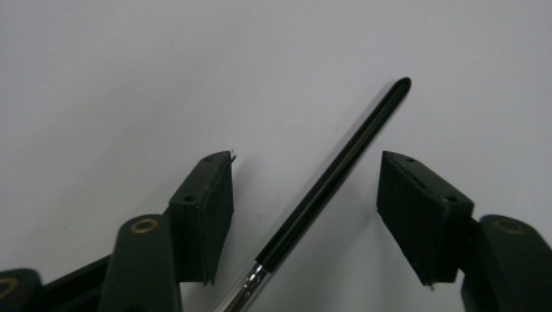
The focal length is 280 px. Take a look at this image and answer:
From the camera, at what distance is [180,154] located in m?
0.12

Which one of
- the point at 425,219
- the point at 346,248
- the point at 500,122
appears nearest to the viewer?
the point at 425,219

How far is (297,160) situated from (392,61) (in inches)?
2.70

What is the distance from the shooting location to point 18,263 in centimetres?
9.9

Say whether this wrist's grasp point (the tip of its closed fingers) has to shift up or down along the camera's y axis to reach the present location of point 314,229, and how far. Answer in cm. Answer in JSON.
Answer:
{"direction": "down", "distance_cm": 2.1}

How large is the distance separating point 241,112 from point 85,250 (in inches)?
3.10

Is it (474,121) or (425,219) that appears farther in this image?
(474,121)

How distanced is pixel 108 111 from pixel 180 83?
0.03m

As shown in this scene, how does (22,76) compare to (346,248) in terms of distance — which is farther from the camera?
(22,76)

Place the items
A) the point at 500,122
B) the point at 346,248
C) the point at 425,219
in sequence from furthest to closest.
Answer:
the point at 500,122, the point at 346,248, the point at 425,219

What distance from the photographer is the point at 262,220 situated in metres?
0.11

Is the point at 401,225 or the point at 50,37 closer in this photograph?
the point at 401,225

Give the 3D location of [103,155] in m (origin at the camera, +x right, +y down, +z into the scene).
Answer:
(-0.070, 0.000, 0.114)

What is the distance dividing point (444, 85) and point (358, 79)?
40 millimetres

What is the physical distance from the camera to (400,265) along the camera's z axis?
10.3cm

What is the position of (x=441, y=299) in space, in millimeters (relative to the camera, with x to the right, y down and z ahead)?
(58, 50, 97)

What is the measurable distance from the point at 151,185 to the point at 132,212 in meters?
0.01

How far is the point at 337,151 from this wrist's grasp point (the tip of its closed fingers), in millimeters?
18

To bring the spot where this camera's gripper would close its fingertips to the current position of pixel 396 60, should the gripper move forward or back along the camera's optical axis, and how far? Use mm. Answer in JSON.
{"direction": "forward", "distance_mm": 22}

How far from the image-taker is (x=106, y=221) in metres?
0.10

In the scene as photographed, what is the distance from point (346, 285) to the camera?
0.329 feet

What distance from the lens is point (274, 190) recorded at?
0.364 feet

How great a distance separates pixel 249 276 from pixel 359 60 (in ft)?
0.35

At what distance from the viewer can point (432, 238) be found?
6.6cm

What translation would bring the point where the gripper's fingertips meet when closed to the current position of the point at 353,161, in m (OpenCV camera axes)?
(0.021, -0.004, 0.001)

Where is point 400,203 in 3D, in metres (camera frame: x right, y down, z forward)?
(0.036, 0.014, 0.080)

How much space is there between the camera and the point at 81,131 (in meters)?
0.12
